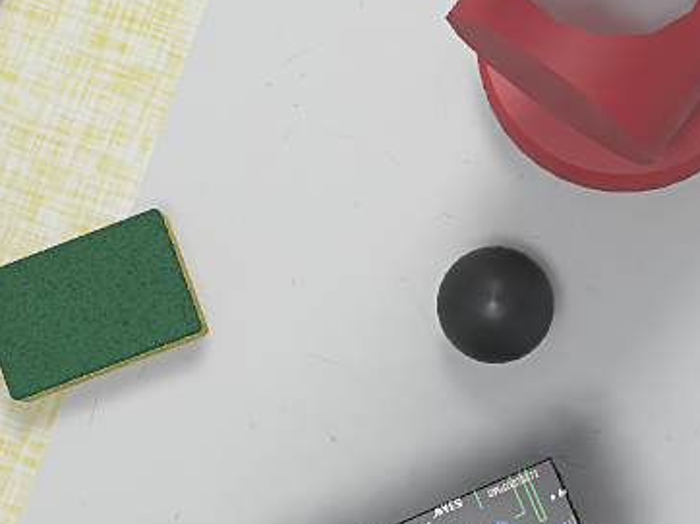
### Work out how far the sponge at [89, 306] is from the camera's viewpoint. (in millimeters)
1073

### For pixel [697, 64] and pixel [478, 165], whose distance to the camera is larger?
pixel [478, 165]

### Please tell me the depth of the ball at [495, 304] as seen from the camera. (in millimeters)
1024

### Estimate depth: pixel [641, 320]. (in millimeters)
1070

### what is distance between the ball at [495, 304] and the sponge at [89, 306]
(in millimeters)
194

